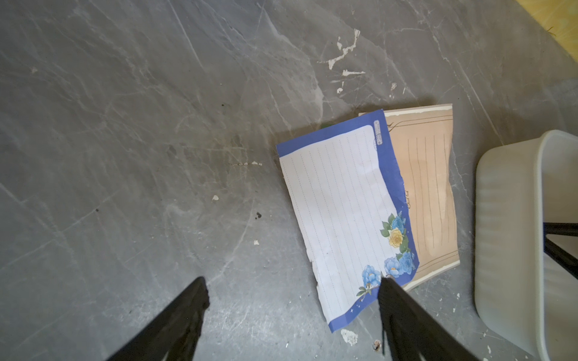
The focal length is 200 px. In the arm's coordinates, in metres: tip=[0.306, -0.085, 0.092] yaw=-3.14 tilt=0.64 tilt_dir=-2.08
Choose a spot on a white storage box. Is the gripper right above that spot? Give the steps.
White storage box: at (526, 173)
Where the gripper would land: (257, 246)
Error right in the image ≈ 0.278 m
Error up in the image ≈ 0.060 m
Image right, in the arm's axes = (cos(yaw), sin(yaw)) = (cos(-3.14), sin(-3.14)) = (-1.000, -0.002)
Image up, in the arm's axes = (-sin(yaw), cos(yaw)) = (0.002, -1.000)
Move = error right · image right + error up · image up = 0.278 · (-1.000, -0.002) + 0.060 · (0.002, -1.000) = (-0.278, -0.061) m
Goal = tip + move = (0.306, -0.085) + (-0.278, -0.061) = (0.028, -0.146) m
Length of the move = √((-0.278)² + (-0.061)²) = 0.285 m
Lined up (within 0.02 m)? 0.285 ≥ 0.02, so no
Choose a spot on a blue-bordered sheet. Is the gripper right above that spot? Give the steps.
Blue-bordered sheet: at (344, 181)
Where the gripper would land: (257, 246)
Error right in the image ≈ 0.085 m
Error up in the image ≈ 0.053 m
Image right, in the arm's axes = (cos(yaw), sin(yaw)) = (cos(-3.14), sin(-3.14)) = (-1.000, -0.002)
Image up, in the arm's axes = (-sin(yaw), cos(yaw)) = (0.002, -1.000)
Move = error right · image right + error up · image up = 0.085 · (-1.000, -0.002) + 0.053 · (0.002, -1.000) = (-0.085, -0.053) m
Goal = tip + move = (0.306, -0.085) + (-0.085, -0.053) = (0.221, -0.138) m
Length of the move = √((-0.085)² + (-0.053)²) = 0.100 m
Lined up (within 0.02 m)? 0.100 ≥ 0.02, so no
